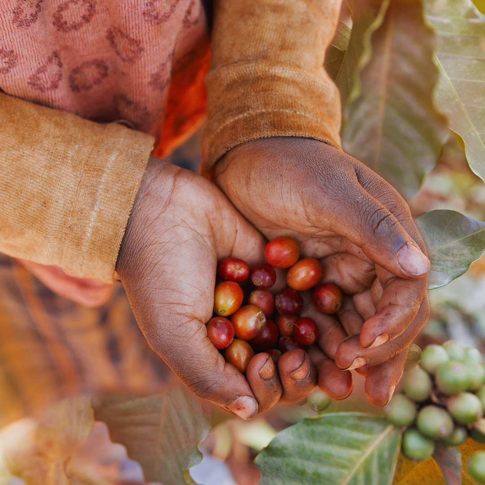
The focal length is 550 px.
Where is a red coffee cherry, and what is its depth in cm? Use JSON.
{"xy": [304, 274], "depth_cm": 24.1}
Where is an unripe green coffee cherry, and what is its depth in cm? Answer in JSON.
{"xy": [434, 422], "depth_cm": 19.6}
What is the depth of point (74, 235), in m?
0.21
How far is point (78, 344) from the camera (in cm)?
32.8
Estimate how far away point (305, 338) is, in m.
0.23
